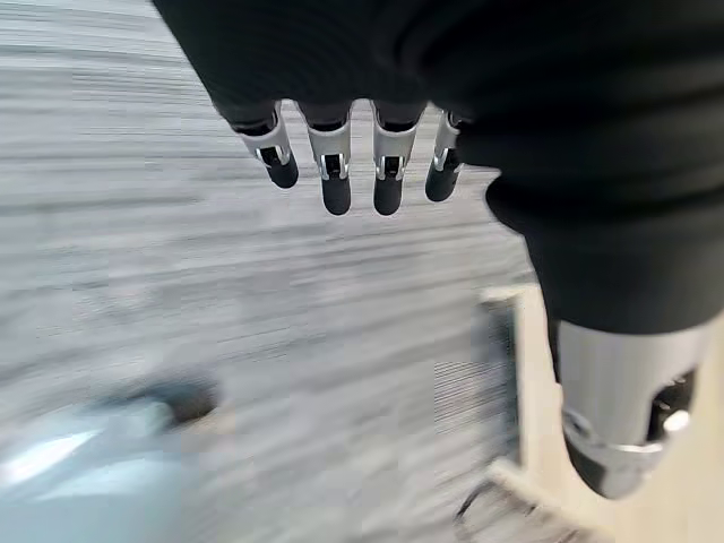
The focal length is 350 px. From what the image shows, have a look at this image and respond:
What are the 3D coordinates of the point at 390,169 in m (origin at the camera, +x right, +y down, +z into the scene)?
(0.009, -0.056, 0.160)

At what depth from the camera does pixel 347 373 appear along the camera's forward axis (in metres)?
0.650

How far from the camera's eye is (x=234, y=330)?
571 millimetres

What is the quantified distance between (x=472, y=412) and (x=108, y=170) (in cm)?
80.7

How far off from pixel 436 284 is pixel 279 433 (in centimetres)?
41.7

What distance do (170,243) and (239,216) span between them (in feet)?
0.369

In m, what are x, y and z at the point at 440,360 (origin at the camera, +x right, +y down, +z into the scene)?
(0.148, 0.146, 0.745)

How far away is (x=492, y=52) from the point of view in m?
0.047

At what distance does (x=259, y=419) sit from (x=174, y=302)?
23.0cm

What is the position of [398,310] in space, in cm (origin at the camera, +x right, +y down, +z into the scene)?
(5.6, 3.8, 70.3)

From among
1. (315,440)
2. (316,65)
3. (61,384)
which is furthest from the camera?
(315,440)

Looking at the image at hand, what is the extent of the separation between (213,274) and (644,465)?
0.586m

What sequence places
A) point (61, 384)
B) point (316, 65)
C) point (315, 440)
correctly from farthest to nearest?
point (315, 440) → point (61, 384) → point (316, 65)

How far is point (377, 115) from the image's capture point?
4.42 inches

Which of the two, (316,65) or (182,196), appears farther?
(182,196)

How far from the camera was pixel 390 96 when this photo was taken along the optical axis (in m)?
0.069

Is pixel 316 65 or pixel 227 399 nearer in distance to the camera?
pixel 316 65

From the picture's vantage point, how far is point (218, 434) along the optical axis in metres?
0.552

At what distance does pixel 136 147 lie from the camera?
549 mm

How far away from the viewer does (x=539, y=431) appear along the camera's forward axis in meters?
0.720

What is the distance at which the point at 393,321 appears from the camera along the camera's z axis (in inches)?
27.40

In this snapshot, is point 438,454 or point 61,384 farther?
point 438,454

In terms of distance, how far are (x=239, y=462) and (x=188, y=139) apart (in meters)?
0.527
